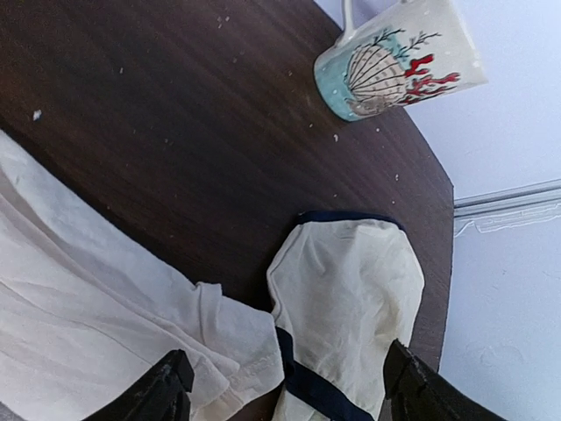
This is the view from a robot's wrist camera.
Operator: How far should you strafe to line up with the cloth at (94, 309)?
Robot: Left by 7.8 cm
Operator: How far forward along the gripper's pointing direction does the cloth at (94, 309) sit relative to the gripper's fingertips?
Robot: 1.1 cm
